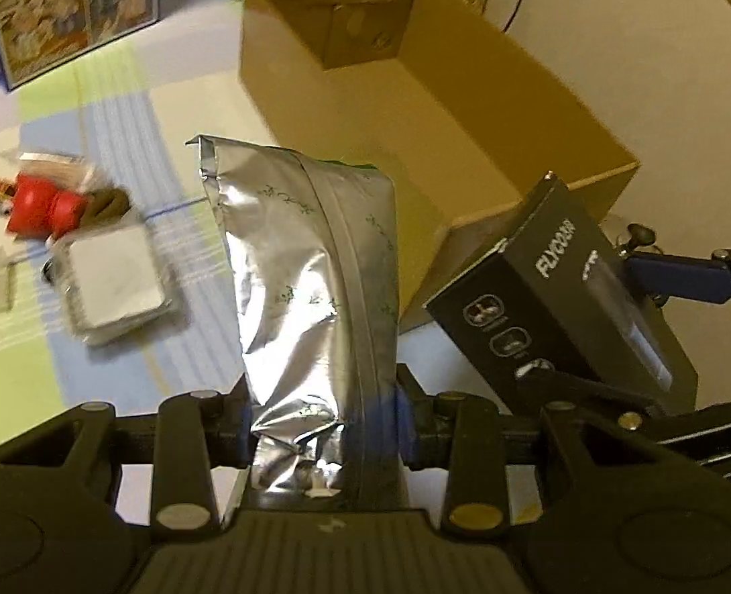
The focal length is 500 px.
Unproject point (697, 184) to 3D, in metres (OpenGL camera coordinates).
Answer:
(0.595, 0.184, -0.733)

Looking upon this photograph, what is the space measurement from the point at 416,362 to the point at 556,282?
0.212m

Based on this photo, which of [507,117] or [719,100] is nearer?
[507,117]

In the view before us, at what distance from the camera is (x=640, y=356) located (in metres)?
0.178

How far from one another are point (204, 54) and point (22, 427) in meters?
0.452

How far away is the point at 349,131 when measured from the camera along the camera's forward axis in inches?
12.62

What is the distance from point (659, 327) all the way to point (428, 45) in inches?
17.68

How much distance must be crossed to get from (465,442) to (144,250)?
276 mm

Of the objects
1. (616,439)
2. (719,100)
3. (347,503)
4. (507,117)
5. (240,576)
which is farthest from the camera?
(719,100)

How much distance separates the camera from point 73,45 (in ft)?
1.485

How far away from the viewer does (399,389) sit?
0.409 ft

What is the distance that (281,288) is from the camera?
0.397ft

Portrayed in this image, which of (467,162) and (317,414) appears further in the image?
(467,162)

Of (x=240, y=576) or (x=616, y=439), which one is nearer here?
(x=240, y=576)

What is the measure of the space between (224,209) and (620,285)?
0.162 metres

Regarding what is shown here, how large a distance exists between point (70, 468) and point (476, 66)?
51.4cm

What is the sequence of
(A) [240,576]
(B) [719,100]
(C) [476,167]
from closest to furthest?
(A) [240,576]
(C) [476,167]
(B) [719,100]

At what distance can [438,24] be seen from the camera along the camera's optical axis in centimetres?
49.5

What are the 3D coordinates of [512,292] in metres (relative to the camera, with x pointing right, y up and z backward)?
(0.049, 0.001, -0.161)

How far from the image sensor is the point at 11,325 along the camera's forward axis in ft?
1.009

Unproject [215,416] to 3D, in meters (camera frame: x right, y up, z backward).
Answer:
(-0.033, -0.027, -0.106)

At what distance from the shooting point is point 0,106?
0.408 m

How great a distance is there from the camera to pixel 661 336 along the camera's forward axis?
19.6 centimetres
